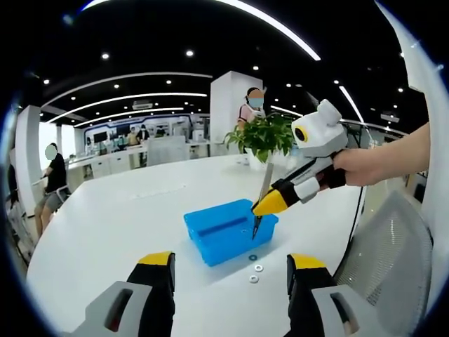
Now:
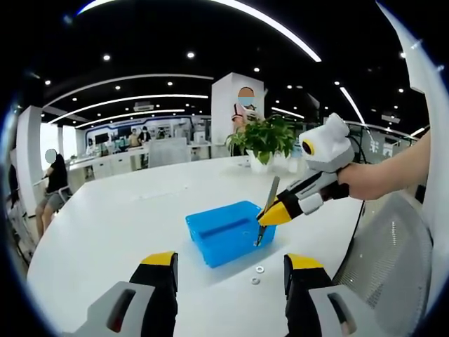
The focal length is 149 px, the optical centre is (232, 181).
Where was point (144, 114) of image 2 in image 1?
[142, 113]
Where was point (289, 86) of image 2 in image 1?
[288, 85]
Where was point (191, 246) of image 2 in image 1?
[190, 245]
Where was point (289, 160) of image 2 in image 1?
[288, 158]
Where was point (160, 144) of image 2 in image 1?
[158, 142]
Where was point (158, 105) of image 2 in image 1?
[156, 104]
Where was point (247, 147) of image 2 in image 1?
[246, 145]
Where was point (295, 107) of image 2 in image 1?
[294, 106]
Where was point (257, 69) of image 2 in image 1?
[256, 68]
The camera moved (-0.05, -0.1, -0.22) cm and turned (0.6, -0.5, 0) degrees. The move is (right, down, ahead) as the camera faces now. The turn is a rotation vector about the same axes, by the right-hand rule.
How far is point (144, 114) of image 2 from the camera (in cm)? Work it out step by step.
In image 1: (142, 113)
Lens distortion: too large to triangulate
Depth ≈ 400.4 cm
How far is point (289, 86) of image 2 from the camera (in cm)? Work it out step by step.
In image 1: (288, 85)
Lens distortion: too large to triangulate
Depth ≈ 327.8 cm
